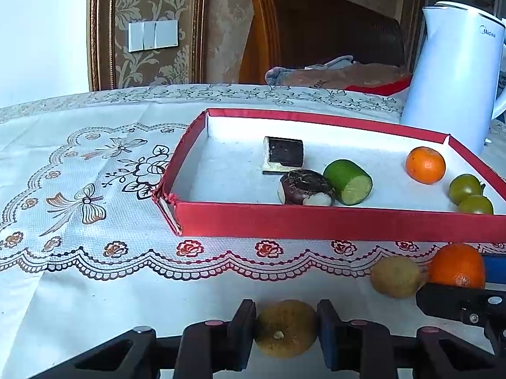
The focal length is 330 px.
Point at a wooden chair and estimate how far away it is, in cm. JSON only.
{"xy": [316, 27], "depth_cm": 130.3}
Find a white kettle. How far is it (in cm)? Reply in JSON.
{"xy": [459, 75], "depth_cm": 39.1}
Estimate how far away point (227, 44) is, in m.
1.10
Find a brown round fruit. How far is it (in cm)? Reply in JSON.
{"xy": [286, 328], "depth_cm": 13.3}
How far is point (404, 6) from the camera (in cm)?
219.7
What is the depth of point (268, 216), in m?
0.21
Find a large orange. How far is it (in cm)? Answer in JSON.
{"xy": [457, 265], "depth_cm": 16.2}
